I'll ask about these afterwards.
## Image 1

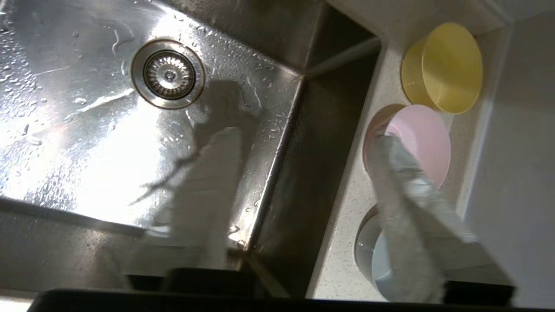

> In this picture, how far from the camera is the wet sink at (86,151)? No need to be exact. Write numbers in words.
four hundred forty millimetres
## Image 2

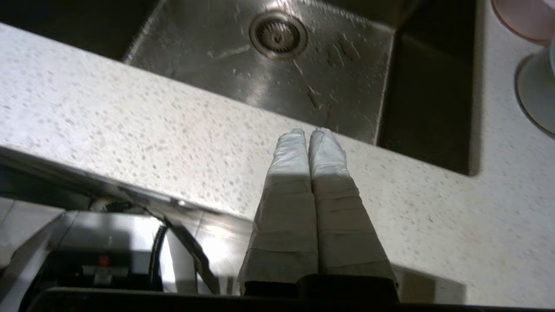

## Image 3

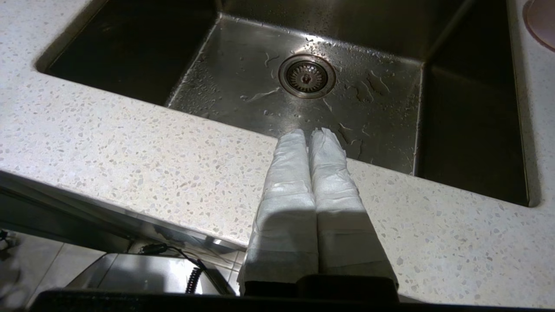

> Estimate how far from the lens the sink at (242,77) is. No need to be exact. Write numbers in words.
five hundred eighty-one millimetres
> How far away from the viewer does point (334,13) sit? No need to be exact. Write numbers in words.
five hundred seventy-six millimetres
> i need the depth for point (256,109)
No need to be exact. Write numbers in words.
five hundred forty-six millimetres
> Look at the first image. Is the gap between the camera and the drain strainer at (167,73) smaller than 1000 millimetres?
yes
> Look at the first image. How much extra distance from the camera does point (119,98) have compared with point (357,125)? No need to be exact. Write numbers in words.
sixty-eight millimetres
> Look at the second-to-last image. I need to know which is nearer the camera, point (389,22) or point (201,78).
point (201,78)
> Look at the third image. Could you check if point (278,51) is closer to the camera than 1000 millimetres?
yes
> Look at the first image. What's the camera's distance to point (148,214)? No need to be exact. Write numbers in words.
four hundred seventy-one millimetres
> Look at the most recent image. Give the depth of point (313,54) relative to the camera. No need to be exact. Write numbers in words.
six hundred eleven millimetres
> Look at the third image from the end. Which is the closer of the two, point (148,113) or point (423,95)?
point (423,95)
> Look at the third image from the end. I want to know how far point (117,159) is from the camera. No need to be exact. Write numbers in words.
four hundred fifty-seven millimetres
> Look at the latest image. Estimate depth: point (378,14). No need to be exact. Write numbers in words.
five hundred fifty-three millimetres
